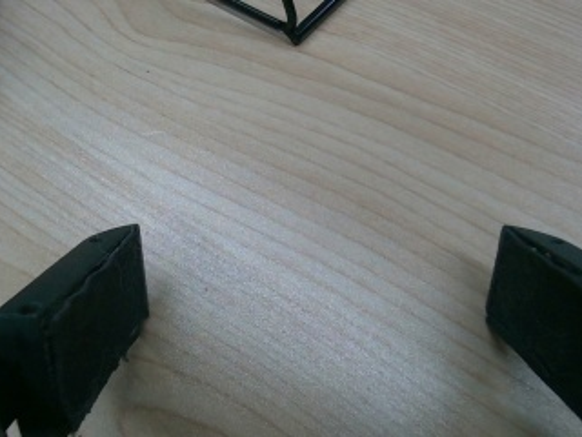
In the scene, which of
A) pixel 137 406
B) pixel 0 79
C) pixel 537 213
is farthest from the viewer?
pixel 0 79

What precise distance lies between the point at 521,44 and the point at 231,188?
0.11m

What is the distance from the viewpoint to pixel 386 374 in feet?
0.30

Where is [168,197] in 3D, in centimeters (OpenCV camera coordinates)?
(-3.5, -0.6, 11.2)

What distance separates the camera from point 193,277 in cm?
10.2

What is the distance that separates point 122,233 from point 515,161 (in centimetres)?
11.0

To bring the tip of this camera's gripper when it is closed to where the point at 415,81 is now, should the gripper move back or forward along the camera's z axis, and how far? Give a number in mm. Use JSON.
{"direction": "forward", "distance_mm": 20}

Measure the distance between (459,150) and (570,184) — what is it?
0.03 m

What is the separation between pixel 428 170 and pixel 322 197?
0.107 feet

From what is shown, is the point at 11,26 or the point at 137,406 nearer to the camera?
the point at 137,406

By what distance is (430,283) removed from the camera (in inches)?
4.01

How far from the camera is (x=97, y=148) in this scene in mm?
119

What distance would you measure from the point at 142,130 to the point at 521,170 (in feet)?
0.38

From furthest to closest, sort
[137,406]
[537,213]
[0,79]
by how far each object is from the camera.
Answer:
[0,79]
[537,213]
[137,406]

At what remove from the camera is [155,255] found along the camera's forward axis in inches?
4.11

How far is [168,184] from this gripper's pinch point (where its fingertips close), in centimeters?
4.5

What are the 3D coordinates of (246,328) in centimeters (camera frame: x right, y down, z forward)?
(-1.1, 2.7, 9.7)

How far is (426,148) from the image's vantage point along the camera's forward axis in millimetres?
120

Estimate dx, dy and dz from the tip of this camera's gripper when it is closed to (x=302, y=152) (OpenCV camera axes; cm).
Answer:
(-0.2, -2.6, 0.7)

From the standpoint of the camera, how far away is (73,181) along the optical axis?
11.4 cm

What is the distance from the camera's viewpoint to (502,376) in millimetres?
93

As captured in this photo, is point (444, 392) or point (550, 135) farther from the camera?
point (550, 135)

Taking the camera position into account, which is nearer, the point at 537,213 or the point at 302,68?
the point at 537,213

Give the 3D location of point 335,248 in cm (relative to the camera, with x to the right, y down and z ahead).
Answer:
(1.2, 0.8, 10.6)

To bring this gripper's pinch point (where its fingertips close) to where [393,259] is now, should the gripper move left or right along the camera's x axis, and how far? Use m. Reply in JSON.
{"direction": "right", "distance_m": 0.021}

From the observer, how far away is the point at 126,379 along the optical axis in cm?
9.1

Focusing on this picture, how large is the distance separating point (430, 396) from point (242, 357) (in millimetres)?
44
